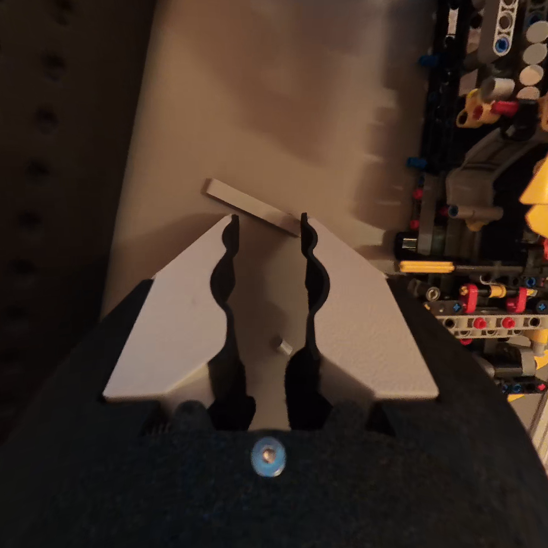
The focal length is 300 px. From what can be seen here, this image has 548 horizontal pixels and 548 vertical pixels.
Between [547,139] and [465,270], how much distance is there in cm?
5.8

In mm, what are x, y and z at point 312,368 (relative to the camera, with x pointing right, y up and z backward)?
(10, -23, -78)

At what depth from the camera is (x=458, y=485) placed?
1.93 inches

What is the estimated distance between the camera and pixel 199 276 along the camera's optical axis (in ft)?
0.312

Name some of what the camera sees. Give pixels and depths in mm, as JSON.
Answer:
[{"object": "grey table", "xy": [265, 46], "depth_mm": 135}, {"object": "small grey pin", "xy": [283, 345], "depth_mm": 171}, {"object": "flat grey strip", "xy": [245, 207], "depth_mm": 148}]

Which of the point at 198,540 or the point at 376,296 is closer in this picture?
the point at 198,540

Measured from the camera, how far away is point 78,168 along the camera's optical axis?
12.5cm

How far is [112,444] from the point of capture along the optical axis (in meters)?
0.058

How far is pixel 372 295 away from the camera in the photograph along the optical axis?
0.289 ft

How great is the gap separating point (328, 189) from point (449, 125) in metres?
0.062

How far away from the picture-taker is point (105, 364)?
71mm

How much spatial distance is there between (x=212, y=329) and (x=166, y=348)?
1.2cm

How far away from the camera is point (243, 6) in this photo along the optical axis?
13.0 cm

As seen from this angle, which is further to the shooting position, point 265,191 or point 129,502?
point 265,191

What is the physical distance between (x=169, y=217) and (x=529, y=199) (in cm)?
15.0

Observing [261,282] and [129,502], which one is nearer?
[129,502]

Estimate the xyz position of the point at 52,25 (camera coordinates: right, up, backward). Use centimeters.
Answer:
(-8.7, 9.8, -10.9)

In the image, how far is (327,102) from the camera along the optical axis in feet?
0.476
